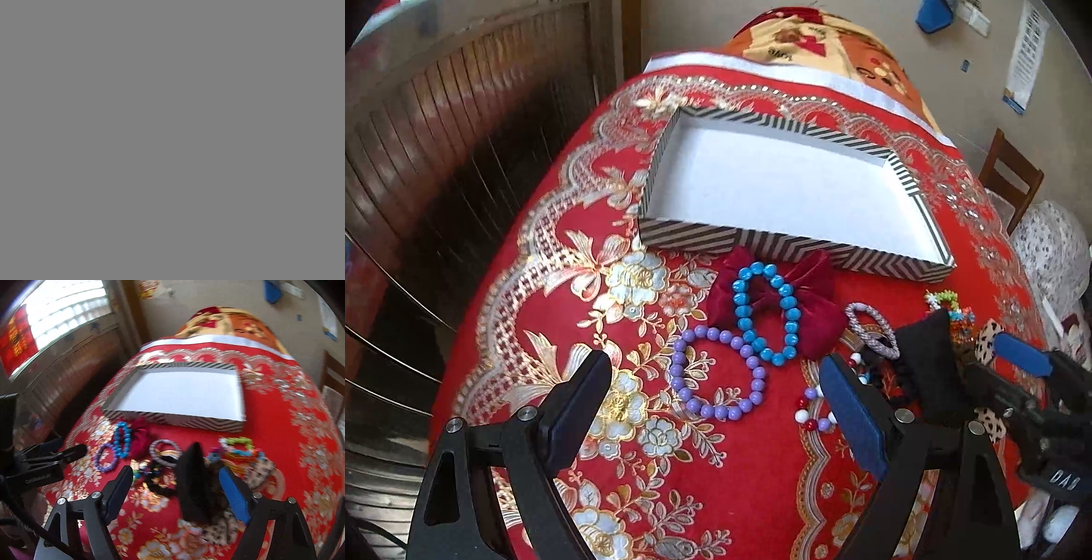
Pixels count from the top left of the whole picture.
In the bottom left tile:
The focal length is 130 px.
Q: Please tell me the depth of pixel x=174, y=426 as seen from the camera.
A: 27.0 centimetres
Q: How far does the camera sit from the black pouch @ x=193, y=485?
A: 16.0 centimetres
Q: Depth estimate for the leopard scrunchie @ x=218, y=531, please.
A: 12.3 centimetres
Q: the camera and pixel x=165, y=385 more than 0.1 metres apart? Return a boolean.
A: true
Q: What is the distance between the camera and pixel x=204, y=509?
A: 14.0 centimetres
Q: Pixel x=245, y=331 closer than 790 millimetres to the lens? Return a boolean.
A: true
